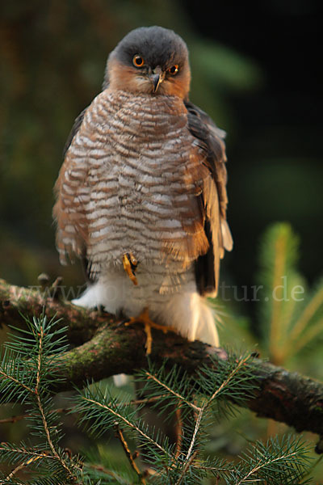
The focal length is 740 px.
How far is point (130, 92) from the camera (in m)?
0.547
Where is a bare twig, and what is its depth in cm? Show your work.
Pixel: (128, 453)
Edge pixels: (115, 424), (144, 484)
Apparent size = sqrt((144 - 115)^2 + (484 - 424)^2) = 67 px
Physical size ≈ 3.6 cm
Depth = focal length * physical size / apparent size = 740 * 3.6 / 67 = 39.8 cm
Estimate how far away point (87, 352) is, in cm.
46.9
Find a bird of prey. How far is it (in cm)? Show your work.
Pixel: (145, 191)
Edge pixels: (138, 29), (155, 322)
Apparent size = sqrt((155 - 138)^2 + (322 - 29)^2) = 293 px
Physical size ≈ 21.3 cm
Depth = focal length * physical size / apparent size = 740 * 21.3 / 293 = 53.8 cm
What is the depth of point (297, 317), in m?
0.547
